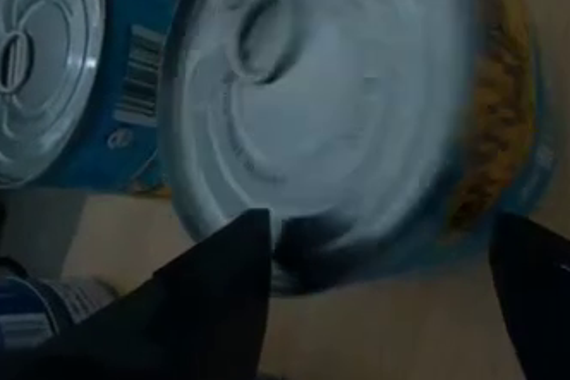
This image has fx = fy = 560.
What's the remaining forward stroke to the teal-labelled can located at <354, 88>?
0.8 centimetres
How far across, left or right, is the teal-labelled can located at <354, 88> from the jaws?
left 0.7 centimetres
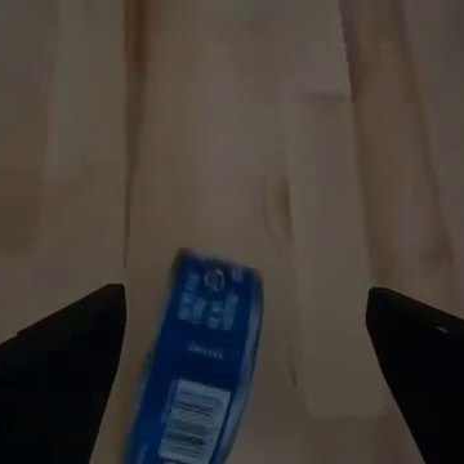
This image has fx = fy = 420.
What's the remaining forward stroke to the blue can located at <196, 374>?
1.2 centimetres
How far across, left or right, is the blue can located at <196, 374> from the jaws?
left 1.6 centimetres
